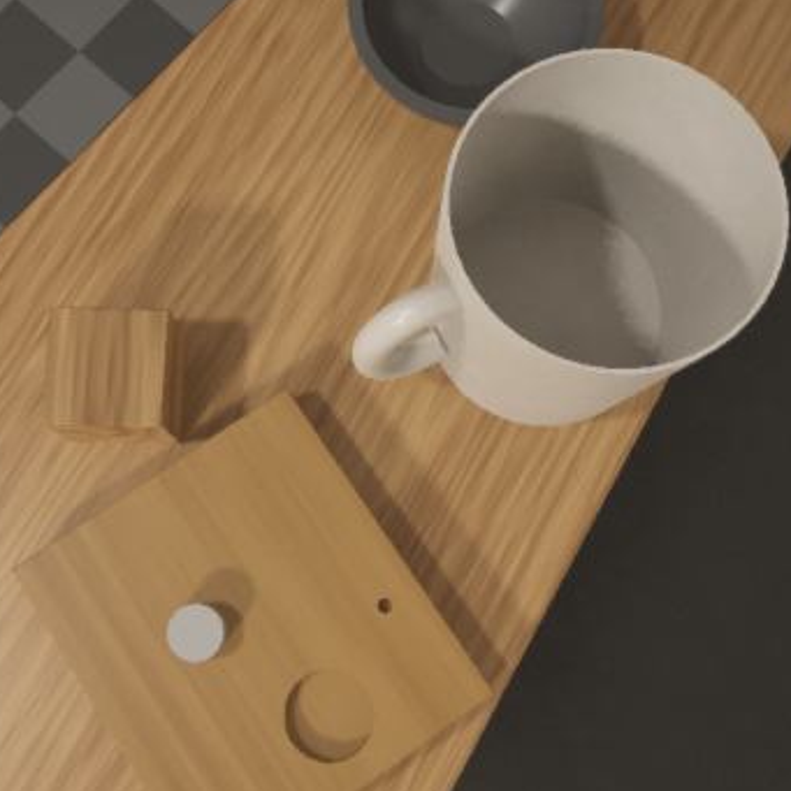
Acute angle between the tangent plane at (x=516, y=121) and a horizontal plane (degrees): 88 deg
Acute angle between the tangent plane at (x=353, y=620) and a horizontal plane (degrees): 0 deg
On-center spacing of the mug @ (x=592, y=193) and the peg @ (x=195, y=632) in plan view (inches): 6 in
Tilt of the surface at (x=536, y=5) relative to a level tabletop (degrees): 39 deg
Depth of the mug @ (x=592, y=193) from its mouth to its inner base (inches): 4 in
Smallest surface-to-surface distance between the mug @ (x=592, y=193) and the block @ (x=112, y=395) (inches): 2 in
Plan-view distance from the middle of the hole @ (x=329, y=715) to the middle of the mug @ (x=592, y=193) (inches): 6 in
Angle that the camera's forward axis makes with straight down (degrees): 11 deg
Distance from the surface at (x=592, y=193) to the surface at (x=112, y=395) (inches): 6 in
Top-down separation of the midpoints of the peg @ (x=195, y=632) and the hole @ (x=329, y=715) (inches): 2 in
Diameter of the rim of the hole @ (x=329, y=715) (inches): 1 in
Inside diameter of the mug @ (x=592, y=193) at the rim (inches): 3 in
